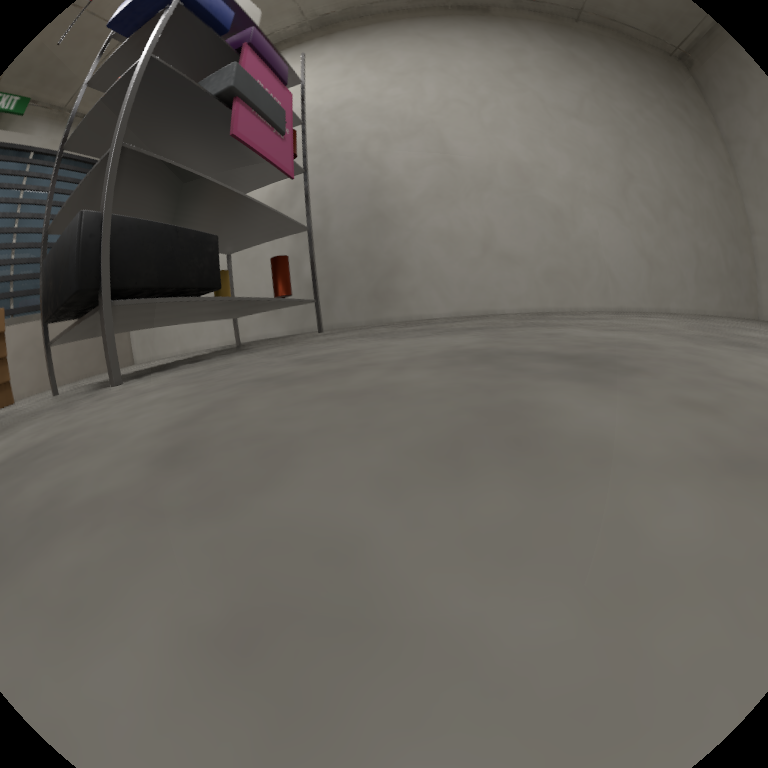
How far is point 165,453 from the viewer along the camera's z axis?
0.400ft

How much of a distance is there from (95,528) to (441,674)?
0.111 m

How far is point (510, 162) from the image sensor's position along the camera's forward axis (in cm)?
196.2

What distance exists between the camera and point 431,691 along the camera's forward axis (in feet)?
0.085

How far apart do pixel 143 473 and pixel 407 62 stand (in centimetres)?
383.0

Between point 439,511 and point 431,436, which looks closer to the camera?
point 439,511

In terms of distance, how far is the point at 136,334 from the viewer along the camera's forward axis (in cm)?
318.8

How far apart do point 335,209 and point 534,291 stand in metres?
1.912

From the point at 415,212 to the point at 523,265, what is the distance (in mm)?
1030

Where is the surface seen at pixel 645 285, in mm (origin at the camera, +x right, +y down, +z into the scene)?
(2513, -947, 1953)

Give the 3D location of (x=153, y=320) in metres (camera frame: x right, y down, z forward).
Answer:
(-0.998, -0.275, 0.993)

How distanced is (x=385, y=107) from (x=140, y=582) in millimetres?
3369

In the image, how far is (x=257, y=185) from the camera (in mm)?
1668

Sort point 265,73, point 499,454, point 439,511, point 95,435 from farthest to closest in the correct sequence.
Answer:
point 265,73 > point 95,435 > point 499,454 > point 439,511

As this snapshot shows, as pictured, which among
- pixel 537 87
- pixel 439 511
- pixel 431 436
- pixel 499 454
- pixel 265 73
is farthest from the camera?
pixel 537 87

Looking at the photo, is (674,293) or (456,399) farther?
(674,293)

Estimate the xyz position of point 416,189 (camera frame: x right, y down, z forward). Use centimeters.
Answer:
(28.4, -169.8, 219.6)

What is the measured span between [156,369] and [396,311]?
1.966 meters

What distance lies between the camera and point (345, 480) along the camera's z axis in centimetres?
9.3

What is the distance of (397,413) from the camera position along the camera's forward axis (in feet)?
0.503

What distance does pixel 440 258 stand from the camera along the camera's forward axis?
91.31 inches

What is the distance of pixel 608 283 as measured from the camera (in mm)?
2051

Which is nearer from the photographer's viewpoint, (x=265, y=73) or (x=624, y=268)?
(x=265, y=73)
